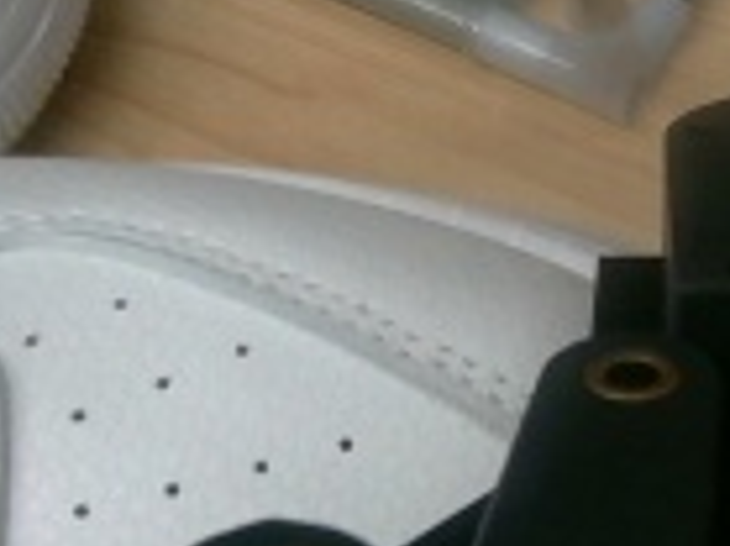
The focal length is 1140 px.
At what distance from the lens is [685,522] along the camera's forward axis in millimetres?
61

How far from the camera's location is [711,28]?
8.38 inches

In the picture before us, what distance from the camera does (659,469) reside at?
0.216 ft

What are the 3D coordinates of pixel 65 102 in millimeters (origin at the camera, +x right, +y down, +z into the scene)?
(-58, -35, 246)

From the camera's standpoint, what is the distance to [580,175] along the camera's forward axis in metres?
0.206

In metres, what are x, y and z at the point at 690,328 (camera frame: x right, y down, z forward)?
(0.023, 0.004, 0.080)

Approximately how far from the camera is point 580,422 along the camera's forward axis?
0.071 m

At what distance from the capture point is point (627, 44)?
19.0 centimetres

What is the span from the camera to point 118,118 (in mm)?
240

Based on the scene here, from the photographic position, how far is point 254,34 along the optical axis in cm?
24.2

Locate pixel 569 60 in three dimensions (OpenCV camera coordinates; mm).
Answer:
(37, -39, 205)

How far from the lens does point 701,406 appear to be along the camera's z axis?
0.070 meters
